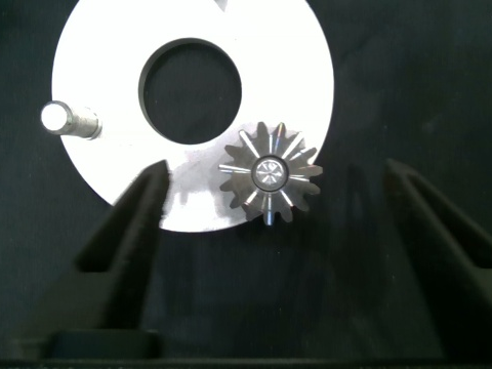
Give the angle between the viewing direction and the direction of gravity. 6°
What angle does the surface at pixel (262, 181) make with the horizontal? 9°
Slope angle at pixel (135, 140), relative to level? 1°
